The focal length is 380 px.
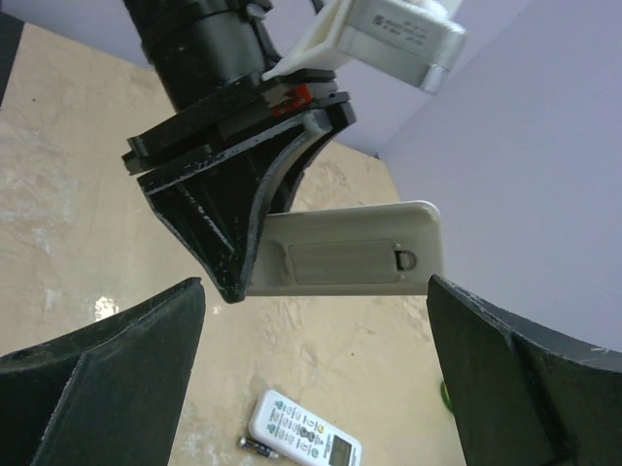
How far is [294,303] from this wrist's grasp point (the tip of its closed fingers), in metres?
0.37

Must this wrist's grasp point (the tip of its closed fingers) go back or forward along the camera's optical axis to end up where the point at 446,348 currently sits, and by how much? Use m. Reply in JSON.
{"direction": "back", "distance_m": 0.023}

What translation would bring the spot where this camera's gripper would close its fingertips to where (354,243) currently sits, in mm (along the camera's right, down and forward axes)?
(19, -16, 42)

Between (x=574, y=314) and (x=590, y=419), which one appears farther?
(x=574, y=314)

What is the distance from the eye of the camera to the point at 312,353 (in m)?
0.48

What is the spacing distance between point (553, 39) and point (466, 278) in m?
0.45

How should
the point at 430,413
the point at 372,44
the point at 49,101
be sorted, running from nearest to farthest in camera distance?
the point at 372,44
the point at 49,101
the point at 430,413

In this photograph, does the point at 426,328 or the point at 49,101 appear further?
the point at 426,328

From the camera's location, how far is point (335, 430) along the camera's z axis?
41.3cm

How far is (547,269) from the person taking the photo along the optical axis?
613 mm

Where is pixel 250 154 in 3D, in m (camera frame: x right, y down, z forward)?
(-0.031, -0.038, 0.172)

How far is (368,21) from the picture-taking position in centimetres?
13.4

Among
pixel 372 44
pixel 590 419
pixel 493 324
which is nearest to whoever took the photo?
pixel 590 419

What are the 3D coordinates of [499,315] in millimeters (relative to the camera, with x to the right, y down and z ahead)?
(48, 20, 100)

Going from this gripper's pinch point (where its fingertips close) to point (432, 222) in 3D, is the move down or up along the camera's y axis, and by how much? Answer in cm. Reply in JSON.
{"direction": "up", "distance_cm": 2.5}

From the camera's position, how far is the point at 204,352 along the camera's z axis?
39.8cm

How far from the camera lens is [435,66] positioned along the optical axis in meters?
0.13

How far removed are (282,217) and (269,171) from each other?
0.145 ft

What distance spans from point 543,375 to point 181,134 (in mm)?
160

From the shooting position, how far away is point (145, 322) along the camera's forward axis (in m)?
0.10

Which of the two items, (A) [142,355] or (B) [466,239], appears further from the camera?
(B) [466,239]

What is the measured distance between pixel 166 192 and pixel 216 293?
0.27 meters

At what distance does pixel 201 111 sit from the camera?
0.16 metres

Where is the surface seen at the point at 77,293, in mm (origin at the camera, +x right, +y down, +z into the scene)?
(-227, 52, 356)

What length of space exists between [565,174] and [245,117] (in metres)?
0.62

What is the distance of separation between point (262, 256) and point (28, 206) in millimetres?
305

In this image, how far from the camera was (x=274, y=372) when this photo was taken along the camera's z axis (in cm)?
43.3
